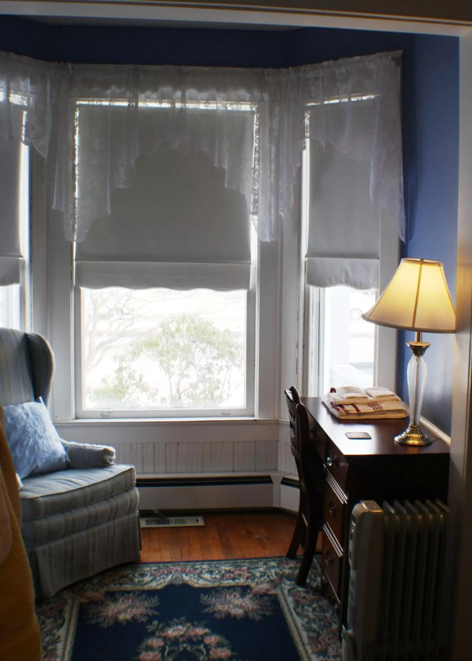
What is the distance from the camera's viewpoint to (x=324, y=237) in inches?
127

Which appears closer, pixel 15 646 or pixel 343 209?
pixel 15 646

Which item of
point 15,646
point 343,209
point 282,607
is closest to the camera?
point 15,646

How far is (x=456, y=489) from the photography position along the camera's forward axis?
2.06 meters

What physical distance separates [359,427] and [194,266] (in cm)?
141

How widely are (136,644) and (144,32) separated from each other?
9.77 ft

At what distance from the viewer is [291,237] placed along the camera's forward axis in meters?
3.34

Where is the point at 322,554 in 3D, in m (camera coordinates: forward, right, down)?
(2.48, 0.36, 0.94)

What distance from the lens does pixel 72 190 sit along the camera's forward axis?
10.6 feet

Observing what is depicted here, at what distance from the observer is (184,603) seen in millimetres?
2514

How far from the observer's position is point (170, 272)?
3346mm

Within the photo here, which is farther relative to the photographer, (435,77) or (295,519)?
(295,519)

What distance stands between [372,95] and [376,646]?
2494mm

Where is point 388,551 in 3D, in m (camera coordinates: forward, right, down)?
(1.98, 0.51, 0.74)

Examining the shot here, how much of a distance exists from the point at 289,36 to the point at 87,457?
97.6 inches

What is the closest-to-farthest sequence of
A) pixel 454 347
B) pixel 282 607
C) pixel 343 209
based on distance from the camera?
pixel 454 347
pixel 282 607
pixel 343 209

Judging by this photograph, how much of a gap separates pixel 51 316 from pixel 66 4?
1907 mm

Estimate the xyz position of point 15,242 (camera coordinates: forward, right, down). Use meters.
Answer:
(3.23, -1.21, -0.48)

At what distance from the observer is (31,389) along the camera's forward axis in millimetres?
3076

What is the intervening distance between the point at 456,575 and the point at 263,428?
158 cm

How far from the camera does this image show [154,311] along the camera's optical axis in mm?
3434

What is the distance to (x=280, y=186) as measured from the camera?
3.25m
